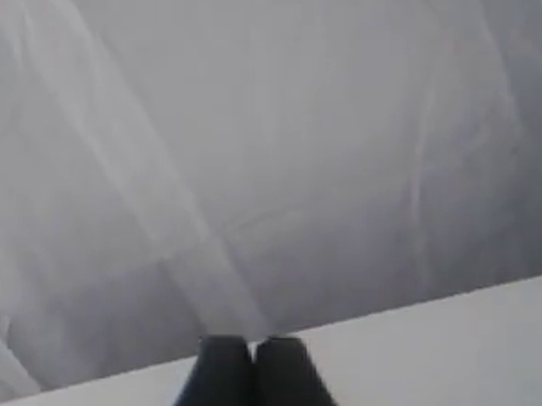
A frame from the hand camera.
| point [429, 212] camera distance (inches) | 29.7 |
| camera depth of point [118, 162] (inches) | 29.6 |
| depth at point [480, 11] (inches) | 25.5 |
| lens-to-point [476, 76] distance (inches) | 26.7 |
